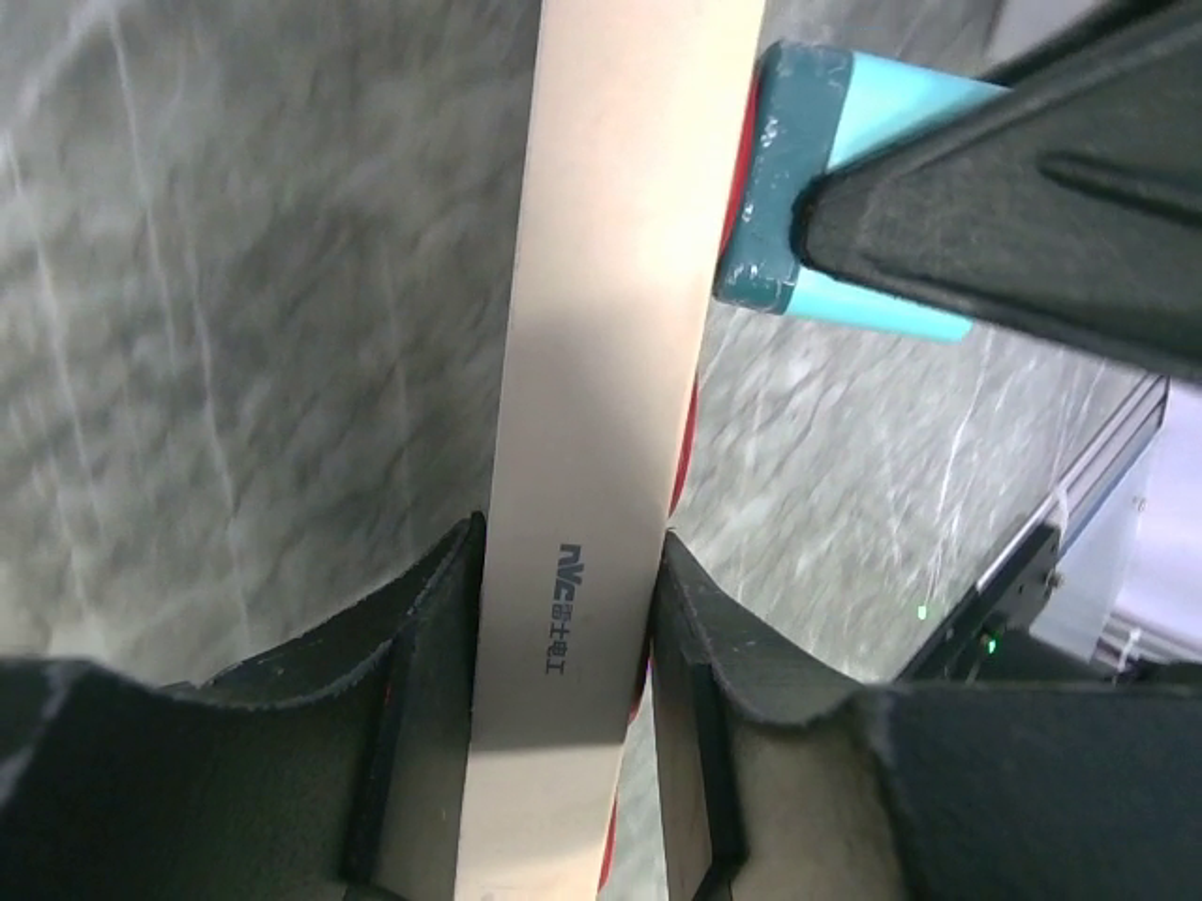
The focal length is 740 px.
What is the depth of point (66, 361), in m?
0.108
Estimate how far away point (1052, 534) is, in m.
0.436
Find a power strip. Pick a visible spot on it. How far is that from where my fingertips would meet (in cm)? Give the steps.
Where the fingertips would meet: pixel (569, 542), depth ~ 14.9 cm
Power strip: pixel (641, 83), depth ~ 9.4 cm
Ahead = object depth - fingertip depth = 9.4 - 14.9 = -5.5 cm
Right of the fingertips ~ 1.1 cm
Down from the fingertips ~ -6.6 cm
Straight-line distance = sqrt(ahead**2 + right**2 + down**2) = sqrt((-5.5)**2 + 1.1**2 + (-6.6)**2) = 8.7 cm
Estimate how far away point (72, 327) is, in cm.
10.7
